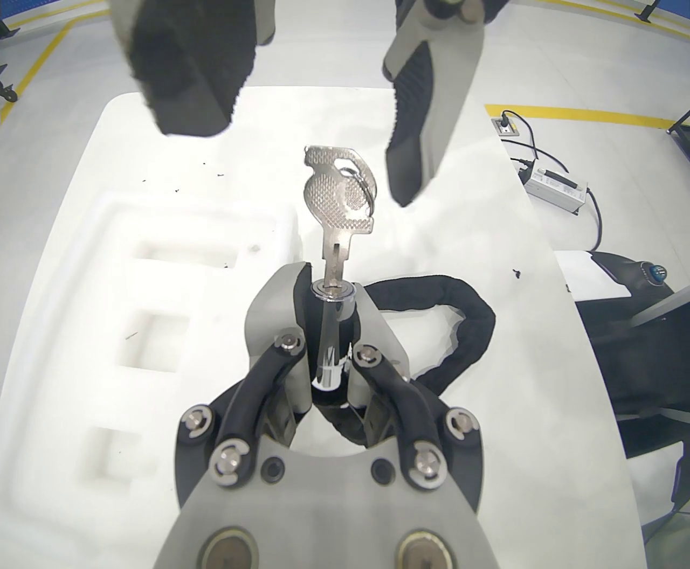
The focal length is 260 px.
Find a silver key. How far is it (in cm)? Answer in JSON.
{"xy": [338, 196], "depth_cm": 8.9}
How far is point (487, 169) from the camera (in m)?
0.349
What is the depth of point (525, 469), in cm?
21.0
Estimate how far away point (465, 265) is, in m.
0.288
